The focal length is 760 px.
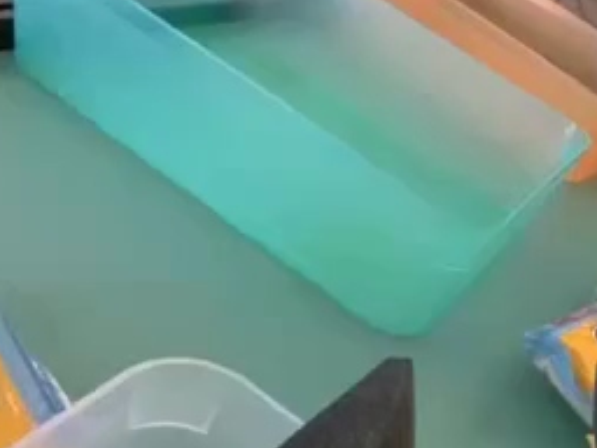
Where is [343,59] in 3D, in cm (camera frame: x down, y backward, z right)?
(-10.3, -48.3, 3.0)

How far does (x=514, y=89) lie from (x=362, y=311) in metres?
0.187

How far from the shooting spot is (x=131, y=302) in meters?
0.292

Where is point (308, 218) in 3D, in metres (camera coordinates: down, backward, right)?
(-0.002, -0.318, 0.005)

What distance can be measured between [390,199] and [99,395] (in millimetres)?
150

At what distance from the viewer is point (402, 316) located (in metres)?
0.312

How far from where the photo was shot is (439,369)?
0.315m

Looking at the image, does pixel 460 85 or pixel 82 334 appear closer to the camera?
pixel 82 334

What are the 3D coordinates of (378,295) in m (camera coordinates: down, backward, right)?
(0.030, -0.313, 0.034)

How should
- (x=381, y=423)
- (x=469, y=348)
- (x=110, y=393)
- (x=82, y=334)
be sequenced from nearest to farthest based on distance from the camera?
(x=381, y=423) < (x=110, y=393) < (x=82, y=334) < (x=469, y=348)

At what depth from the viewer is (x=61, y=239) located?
1.007 ft

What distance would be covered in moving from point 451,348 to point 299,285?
7.2cm

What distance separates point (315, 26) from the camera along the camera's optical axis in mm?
488

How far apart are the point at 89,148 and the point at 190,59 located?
0.070 metres

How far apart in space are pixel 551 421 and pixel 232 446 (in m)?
0.178

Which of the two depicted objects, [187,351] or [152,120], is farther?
[152,120]

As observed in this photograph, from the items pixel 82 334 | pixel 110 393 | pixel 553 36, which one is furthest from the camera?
pixel 553 36

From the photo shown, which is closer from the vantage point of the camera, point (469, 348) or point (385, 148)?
point (469, 348)

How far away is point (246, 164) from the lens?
1.073ft

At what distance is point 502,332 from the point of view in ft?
1.147

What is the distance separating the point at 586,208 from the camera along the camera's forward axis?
49.6cm

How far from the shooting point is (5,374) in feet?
0.633

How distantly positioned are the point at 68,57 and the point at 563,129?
26.0cm
